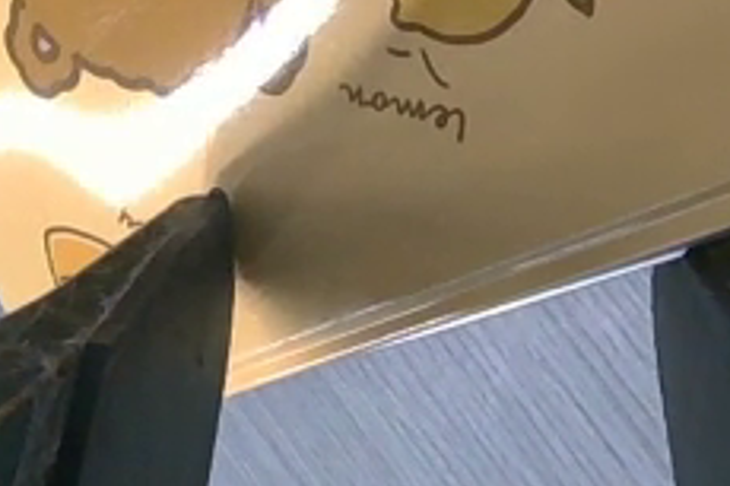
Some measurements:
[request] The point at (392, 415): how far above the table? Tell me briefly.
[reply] It's 0 mm up.
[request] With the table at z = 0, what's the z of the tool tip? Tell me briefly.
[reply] The drop is 43 mm.
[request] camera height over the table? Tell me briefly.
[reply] The camera is at 146 mm.
